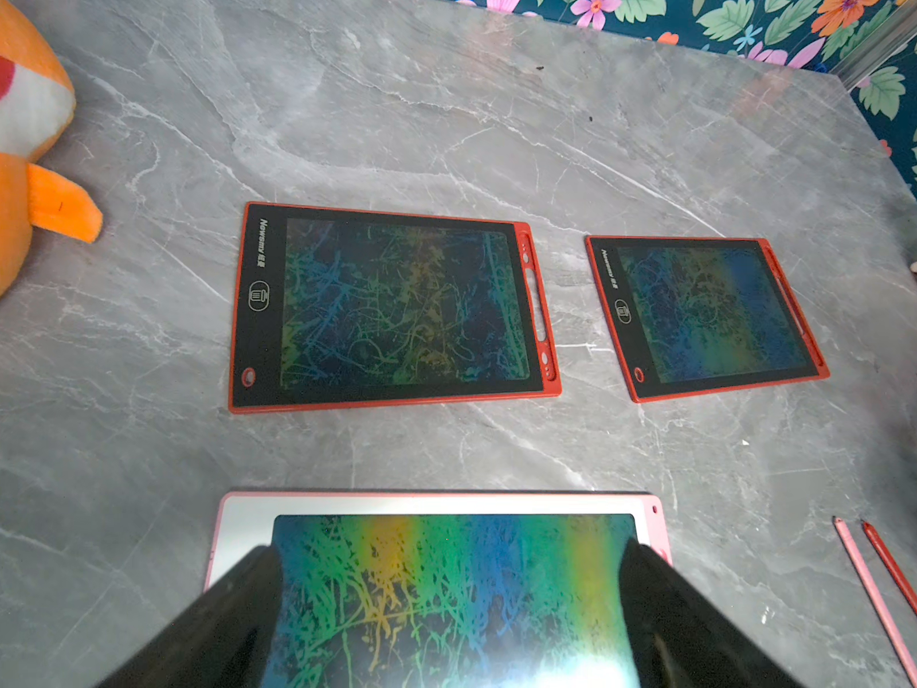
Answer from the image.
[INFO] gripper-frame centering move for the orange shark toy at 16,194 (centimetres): left by 25, up by 6
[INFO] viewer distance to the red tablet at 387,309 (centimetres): 27
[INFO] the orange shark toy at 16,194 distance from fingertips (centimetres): 30
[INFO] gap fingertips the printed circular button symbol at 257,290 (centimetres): 23
